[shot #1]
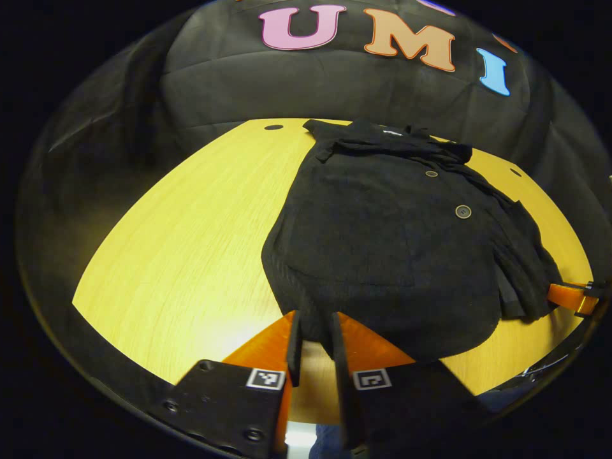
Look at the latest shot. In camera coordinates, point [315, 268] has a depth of 15.7 centimetres.
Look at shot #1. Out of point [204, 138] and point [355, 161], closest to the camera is point [355, 161].
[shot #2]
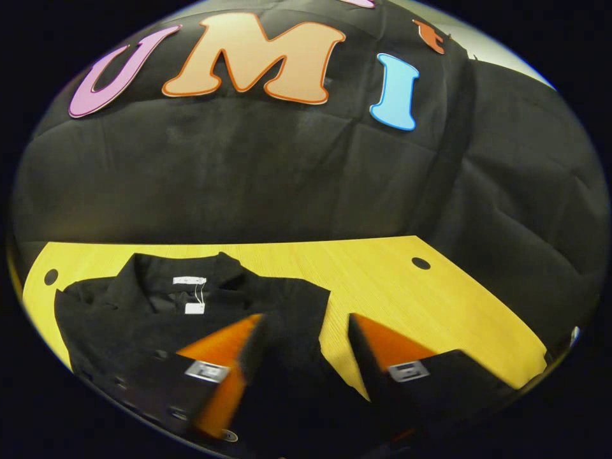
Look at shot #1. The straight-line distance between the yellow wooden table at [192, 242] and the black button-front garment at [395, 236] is 20.3 centimetres.
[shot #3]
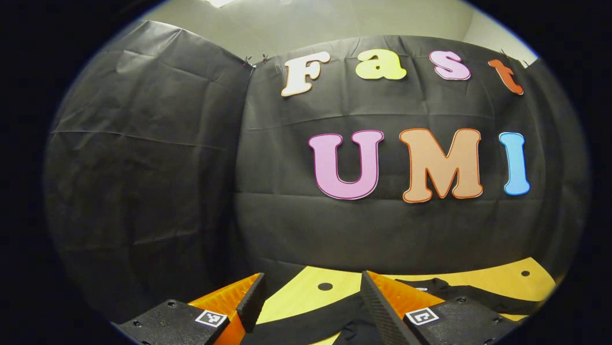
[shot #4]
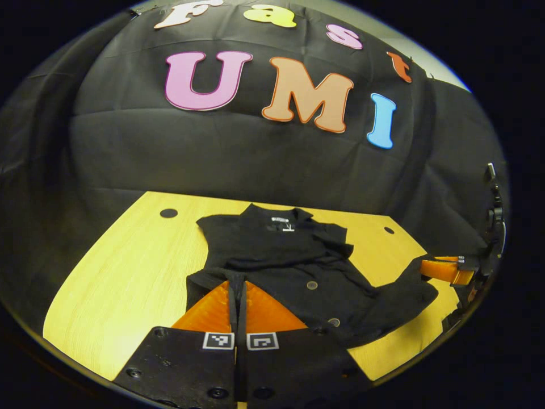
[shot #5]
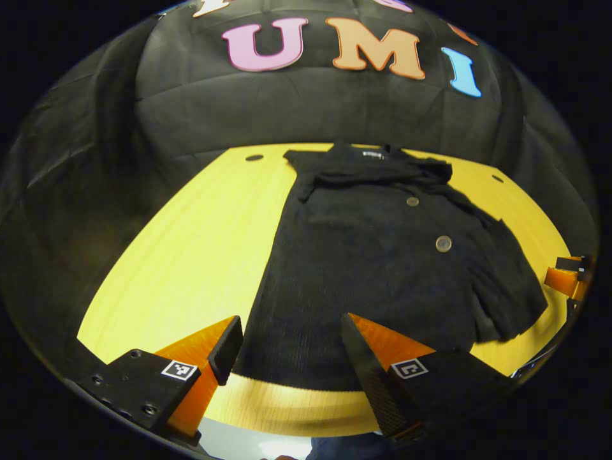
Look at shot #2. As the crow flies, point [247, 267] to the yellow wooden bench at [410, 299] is 29.4 centimetres.
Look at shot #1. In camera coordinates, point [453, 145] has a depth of 27.3 centimetres.
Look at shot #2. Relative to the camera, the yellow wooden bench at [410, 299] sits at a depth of 30.2 centimetres.
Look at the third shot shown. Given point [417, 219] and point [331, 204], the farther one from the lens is point [331, 204].
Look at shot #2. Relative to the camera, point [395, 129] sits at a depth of 42.0 centimetres.
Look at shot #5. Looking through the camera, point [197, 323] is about 15.7 centimetres away.
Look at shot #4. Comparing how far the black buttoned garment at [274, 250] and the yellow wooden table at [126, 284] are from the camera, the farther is the black buttoned garment.
